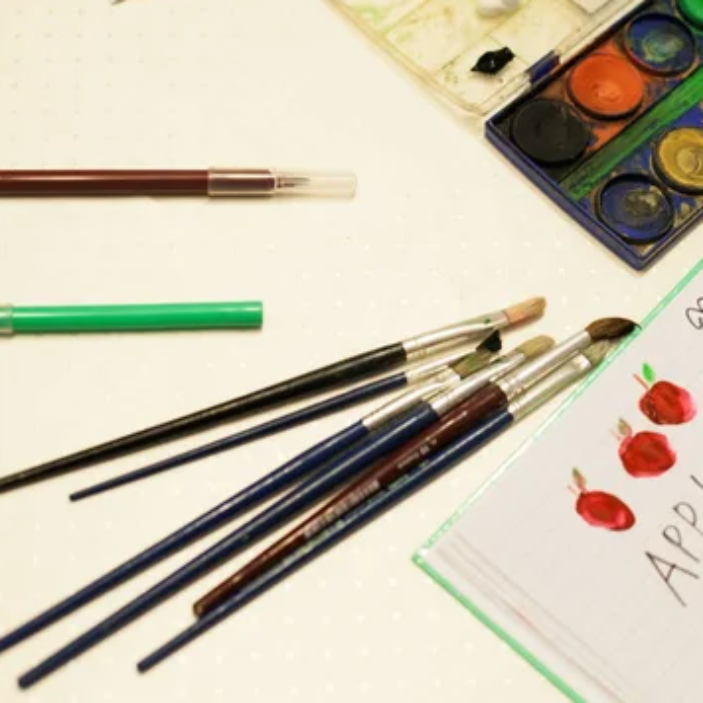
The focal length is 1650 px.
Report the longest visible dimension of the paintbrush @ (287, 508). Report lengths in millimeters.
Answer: 192
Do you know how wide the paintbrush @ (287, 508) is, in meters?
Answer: 0.006
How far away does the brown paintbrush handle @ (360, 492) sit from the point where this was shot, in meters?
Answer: 0.502
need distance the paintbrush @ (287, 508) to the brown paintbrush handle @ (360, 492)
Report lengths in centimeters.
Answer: 2.2
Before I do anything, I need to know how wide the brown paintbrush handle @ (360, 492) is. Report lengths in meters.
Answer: 0.006
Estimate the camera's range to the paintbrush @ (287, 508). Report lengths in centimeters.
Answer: 50.0
